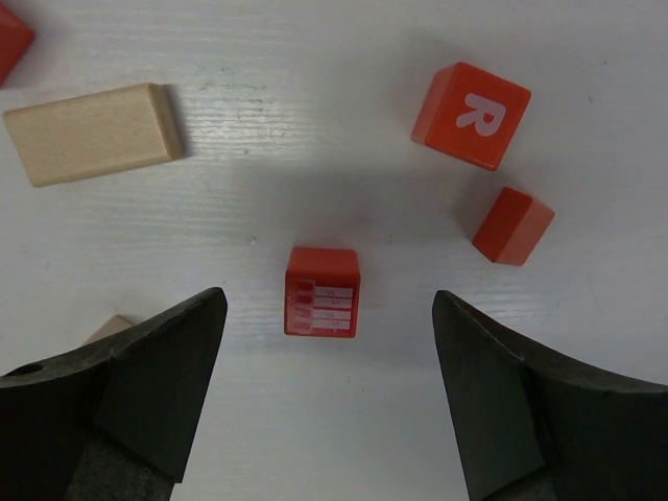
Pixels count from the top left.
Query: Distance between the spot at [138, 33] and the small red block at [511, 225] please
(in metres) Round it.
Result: 0.17 metres.
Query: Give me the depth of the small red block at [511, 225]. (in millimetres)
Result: 164 millimetres.
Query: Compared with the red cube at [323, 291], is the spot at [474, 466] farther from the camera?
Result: No.
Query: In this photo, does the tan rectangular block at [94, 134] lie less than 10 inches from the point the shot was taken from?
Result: Yes.
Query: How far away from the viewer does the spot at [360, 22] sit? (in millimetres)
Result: 161 millimetres.
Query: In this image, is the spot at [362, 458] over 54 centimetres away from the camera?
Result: No.
